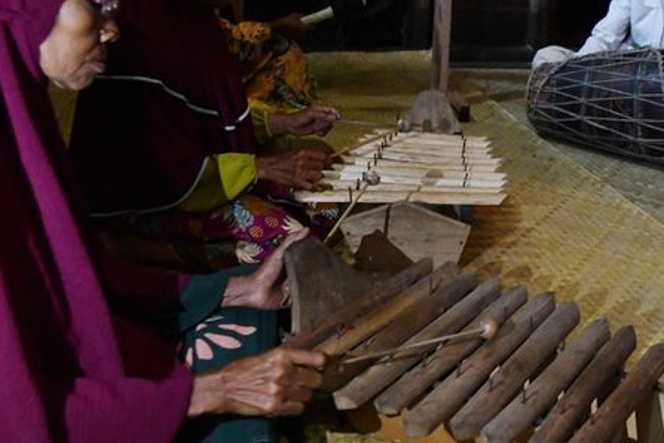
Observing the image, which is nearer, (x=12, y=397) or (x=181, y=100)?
(x=12, y=397)

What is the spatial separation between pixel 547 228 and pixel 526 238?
15cm

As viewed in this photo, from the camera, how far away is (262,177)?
284 centimetres

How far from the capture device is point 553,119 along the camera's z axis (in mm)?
4418

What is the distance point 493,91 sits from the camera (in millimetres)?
5510

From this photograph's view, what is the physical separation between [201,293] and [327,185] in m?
0.70

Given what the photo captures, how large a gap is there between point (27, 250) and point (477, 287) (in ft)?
3.72

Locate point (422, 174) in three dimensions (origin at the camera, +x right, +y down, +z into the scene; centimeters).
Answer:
(30, -15, 296)

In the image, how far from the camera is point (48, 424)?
5.09ft

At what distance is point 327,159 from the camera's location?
3.06 meters

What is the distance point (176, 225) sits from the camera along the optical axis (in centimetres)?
276

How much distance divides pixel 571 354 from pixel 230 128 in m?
1.33

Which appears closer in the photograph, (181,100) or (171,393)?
(171,393)

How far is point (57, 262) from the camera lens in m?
1.69

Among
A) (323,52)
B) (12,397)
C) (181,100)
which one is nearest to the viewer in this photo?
(12,397)

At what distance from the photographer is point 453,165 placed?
3052mm

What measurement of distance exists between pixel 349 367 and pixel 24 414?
2.24ft

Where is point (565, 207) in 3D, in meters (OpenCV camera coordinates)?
(0.95, -0.06, 3.67)

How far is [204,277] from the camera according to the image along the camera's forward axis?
7.55ft

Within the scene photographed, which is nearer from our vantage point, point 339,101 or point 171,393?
point 171,393

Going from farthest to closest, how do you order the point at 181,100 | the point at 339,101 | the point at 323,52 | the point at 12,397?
the point at 323,52
the point at 339,101
the point at 181,100
the point at 12,397

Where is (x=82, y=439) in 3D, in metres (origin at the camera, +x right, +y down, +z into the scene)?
(-0.41, 0.36, 1.62)

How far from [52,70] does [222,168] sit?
3.54 ft
